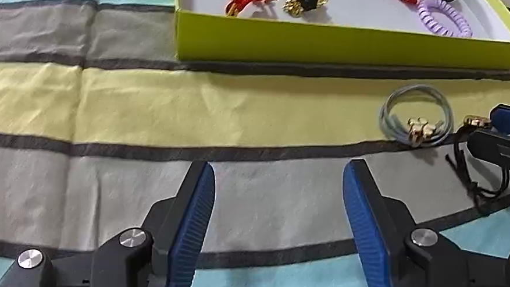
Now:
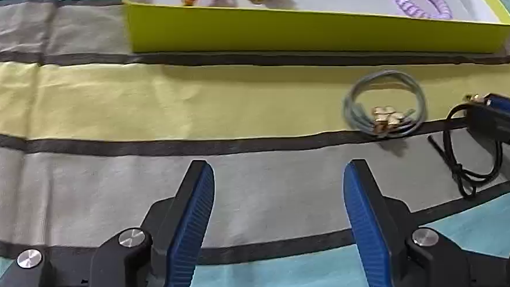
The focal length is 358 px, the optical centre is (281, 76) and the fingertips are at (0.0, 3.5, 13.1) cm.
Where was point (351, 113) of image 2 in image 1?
[387, 124]
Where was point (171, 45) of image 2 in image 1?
[217, 54]
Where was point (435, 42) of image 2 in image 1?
[457, 58]
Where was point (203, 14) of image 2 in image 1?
[246, 25]
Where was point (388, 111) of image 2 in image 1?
[421, 122]
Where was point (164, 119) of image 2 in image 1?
[213, 126]
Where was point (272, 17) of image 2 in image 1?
[310, 30]
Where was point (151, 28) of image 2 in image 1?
[198, 36]
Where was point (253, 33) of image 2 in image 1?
[293, 45]
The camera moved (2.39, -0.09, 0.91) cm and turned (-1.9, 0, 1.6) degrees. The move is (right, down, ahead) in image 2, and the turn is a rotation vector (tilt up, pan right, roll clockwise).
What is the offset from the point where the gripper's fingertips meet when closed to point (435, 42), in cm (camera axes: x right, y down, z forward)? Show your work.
In image 1: (457, 58)
Lens distortion: too large to triangulate
Estimated depth ≈ 23.2 cm
Right of the camera ≈ 10.7 cm
Down from the camera ≈ -2.4 cm
Offset = (right, down, depth) - fingertips = (10.7, -2.4, 23.2) - (0.0, 3.5, 13.1) = (10.7, -5.9, 10.1) cm
If I closed now, would that point be between the fingertips? no
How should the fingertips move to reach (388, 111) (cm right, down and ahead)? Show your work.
In image 1: (421, 122)
Lens distortion: too large to triangulate
Estimated depth ≈ 18.4 cm
Right of the camera ≈ 5.7 cm
Down from the camera ≈ 1.9 cm
Offset = (right, down, depth) - fingertips = (5.7, 1.9, 18.4) - (0.0, 3.5, 13.1) = (5.7, -1.6, 5.3) cm
If I closed now, would that point be between the fingertips? no
